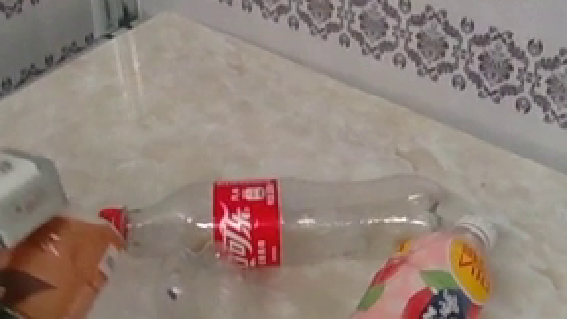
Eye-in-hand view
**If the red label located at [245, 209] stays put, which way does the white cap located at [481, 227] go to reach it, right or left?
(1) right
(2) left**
2

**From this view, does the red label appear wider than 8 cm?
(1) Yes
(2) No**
2

